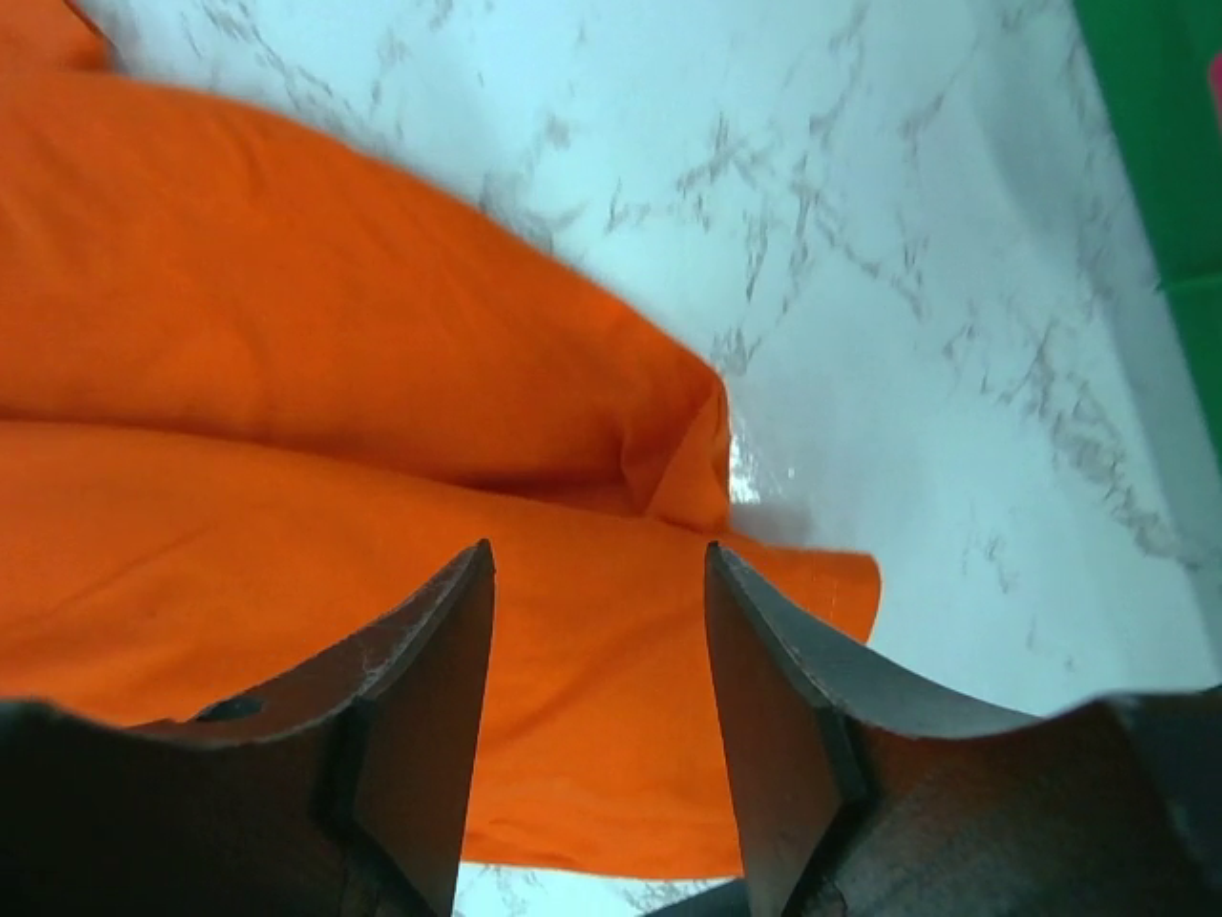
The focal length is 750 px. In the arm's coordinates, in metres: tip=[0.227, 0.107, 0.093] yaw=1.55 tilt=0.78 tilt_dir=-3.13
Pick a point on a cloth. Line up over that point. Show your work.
Cloth: pixel (291, 381)
Going straight down, the gripper lands at: (606, 516)
Gap right in the picture: about -0.091 m
Gap up in the picture: about 0.038 m
Picture right, in the arm's axes = (cos(yaw), sin(yaw)) = (cos(1.55), sin(1.55)) = (0.021, 1.000)
Picture up, in the arm's axes = (-sin(yaw), cos(yaw)) = (-1.000, 0.021)
Move = gap right * picture right + gap up * picture up = -0.091 * (0.021, 1.000) + 0.038 * (-1.000, 0.021) = (-0.040, -0.090) m
New position = tip + move = (0.227, 0.107) + (-0.040, -0.090) = (0.187, 0.017) m
Length of the move = sqrt((-0.040)^2 + (-0.090)^2) = 0.098 m
Lined up before the move (within 0.02 m)? 0.098 >= 0.02, so no
